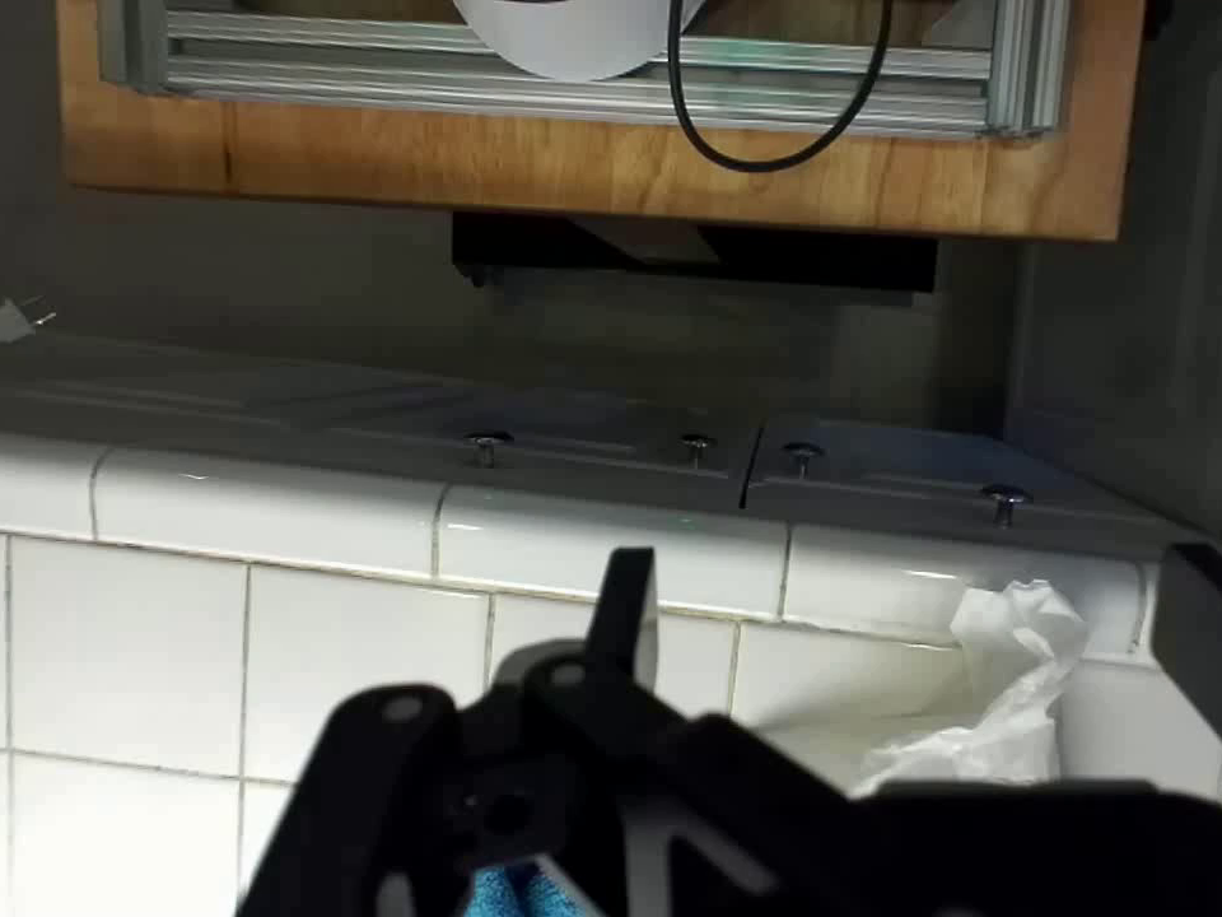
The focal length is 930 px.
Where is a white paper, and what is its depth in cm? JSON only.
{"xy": [578, 40], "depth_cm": 50.5}
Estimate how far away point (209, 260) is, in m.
1.359
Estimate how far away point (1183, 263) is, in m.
0.710
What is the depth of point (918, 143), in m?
0.522
